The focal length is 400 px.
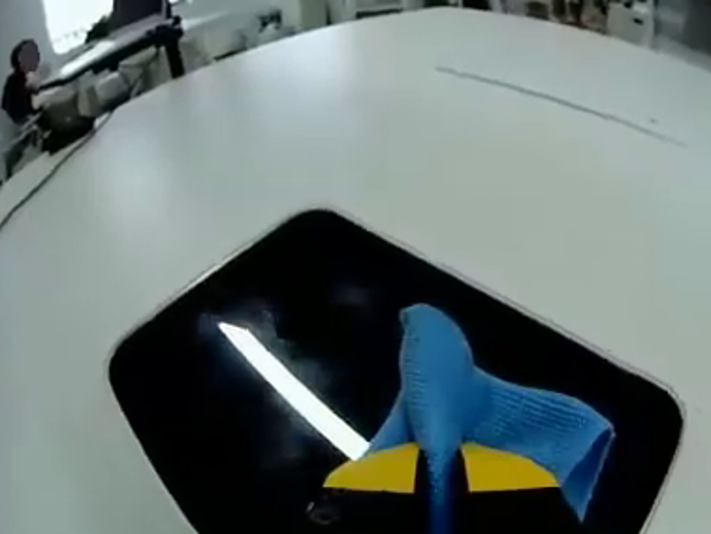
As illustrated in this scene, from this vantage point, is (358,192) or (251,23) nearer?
(358,192)

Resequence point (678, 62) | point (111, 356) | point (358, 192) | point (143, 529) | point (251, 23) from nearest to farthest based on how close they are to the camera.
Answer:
point (143, 529) < point (111, 356) < point (358, 192) < point (678, 62) < point (251, 23)

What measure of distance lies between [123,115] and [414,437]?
0.641 metres

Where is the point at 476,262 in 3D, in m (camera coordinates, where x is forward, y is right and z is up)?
(0.196, 0.061, 0.002)

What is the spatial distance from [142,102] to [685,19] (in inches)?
71.30

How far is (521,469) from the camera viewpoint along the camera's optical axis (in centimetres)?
8.3

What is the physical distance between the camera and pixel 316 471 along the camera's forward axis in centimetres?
12.5

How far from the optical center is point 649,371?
0.132 m

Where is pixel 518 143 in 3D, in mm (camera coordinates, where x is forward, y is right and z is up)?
(288, 127, 100)

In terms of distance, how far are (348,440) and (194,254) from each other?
15.3 cm

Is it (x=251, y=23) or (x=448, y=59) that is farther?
(x=251, y=23)

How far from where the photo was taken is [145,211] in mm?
280

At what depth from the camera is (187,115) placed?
1.441 ft

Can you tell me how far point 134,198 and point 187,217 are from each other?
84 millimetres

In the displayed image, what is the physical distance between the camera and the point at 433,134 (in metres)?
0.311

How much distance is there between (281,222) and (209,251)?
4.8cm

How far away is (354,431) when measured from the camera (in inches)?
5.30

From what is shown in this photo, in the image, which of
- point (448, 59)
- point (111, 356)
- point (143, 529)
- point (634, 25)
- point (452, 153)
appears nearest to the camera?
point (143, 529)

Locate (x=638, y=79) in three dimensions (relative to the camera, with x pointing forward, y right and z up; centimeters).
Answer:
(44.2, 41.7, 29.3)

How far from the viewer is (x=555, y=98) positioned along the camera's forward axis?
0.366 m

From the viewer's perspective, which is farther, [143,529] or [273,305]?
[273,305]

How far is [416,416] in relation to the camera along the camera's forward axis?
112mm

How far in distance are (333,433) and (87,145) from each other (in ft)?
1.799
